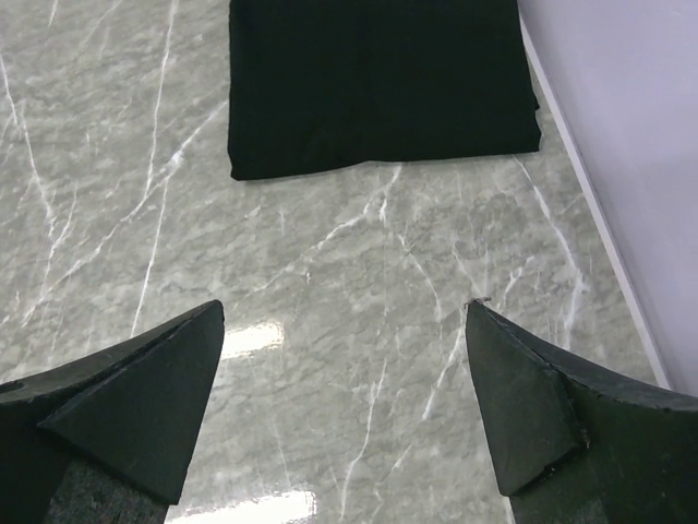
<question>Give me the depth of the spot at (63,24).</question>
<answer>Roughly 48.7 cm</answer>
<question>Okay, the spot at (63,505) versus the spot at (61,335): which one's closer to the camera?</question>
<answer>The spot at (63,505)</answer>
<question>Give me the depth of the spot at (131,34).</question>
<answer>Roughly 47.5 cm</answer>
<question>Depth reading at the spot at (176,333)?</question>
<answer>Roughly 11.3 cm</answer>
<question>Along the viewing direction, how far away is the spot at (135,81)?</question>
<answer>Roughly 45.9 cm</answer>
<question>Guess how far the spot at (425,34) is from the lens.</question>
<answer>Roughly 40.2 cm</answer>
